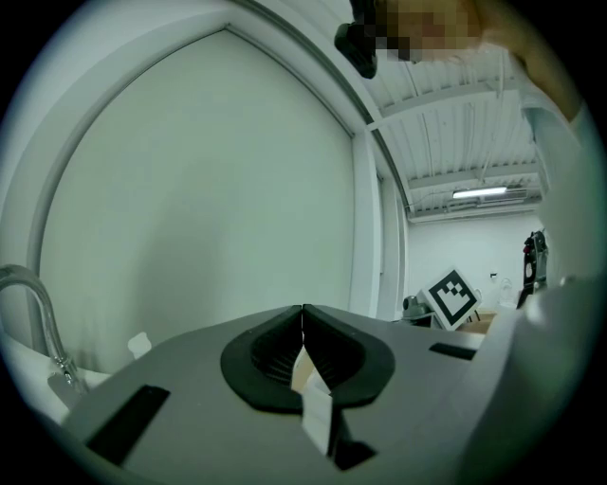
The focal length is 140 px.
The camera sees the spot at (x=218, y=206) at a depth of 0.440 m.
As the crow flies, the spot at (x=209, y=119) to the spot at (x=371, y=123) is 1.770 m.
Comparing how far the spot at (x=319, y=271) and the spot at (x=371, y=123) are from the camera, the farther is the spot at (x=371, y=123).
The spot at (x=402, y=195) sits 2.847 m from the camera.
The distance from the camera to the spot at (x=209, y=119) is 0.400 m.
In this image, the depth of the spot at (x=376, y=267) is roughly 1.075 m.
